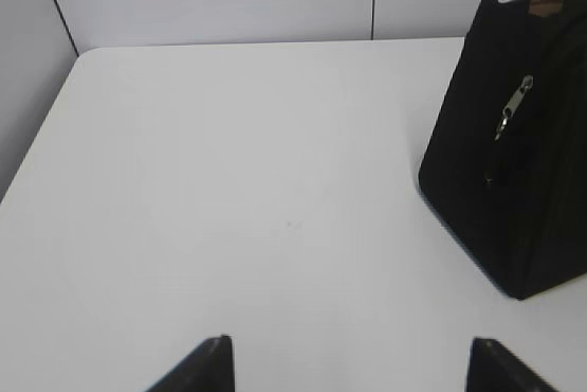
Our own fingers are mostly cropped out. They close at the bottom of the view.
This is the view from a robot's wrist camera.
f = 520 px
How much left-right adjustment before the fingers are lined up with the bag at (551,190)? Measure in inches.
About 5.2 in right, I think.
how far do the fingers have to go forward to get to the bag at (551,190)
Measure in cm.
Roughly 22.8 cm ahead of the tips.
